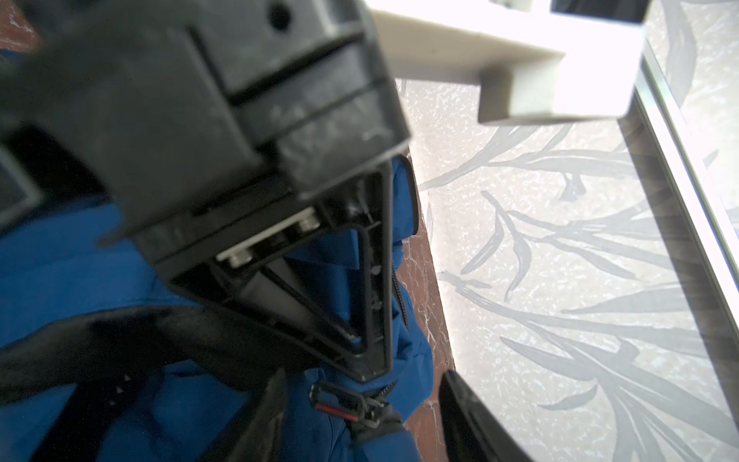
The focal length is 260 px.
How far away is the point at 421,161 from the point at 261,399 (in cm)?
63.8

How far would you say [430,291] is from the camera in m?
0.526

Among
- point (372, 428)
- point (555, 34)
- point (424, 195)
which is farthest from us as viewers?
point (424, 195)

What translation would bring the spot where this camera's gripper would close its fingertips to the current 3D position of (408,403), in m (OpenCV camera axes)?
(0.050, 0.111, 0.169)

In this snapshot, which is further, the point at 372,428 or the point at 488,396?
the point at 488,396

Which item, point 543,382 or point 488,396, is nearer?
point 543,382

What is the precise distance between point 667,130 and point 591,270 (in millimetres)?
211

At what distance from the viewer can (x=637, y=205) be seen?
0.405 m

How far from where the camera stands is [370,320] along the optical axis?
89mm

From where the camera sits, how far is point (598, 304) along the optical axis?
1.403ft

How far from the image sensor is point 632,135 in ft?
1.355

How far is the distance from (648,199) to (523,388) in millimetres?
358

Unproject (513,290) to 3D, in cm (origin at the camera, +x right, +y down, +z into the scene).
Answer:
(29.9, 10.4, 50.6)

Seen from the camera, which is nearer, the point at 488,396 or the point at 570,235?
the point at 570,235

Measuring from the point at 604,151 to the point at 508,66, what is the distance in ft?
1.730

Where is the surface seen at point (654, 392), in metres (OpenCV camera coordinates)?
(0.434, 0.219, 0.381)

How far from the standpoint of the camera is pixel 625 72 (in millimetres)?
66

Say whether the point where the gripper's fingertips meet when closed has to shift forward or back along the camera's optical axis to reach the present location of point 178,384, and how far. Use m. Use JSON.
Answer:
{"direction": "forward", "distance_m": 0.065}

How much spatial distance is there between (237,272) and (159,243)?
1.9 centimetres

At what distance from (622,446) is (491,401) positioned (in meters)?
0.185

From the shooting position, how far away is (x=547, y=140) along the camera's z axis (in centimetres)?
48.6

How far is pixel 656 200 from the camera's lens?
39.2 centimetres

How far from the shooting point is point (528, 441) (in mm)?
472

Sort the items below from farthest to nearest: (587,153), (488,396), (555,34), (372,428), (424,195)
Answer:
1. (424,195)
2. (488,396)
3. (587,153)
4. (372,428)
5. (555,34)

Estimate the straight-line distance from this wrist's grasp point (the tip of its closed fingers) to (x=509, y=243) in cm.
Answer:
51.7

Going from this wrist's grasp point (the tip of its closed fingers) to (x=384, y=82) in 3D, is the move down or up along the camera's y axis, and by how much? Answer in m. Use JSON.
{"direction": "up", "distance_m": 0.071}

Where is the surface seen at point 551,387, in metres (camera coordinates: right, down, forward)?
(0.338, 0.256, 0.458)
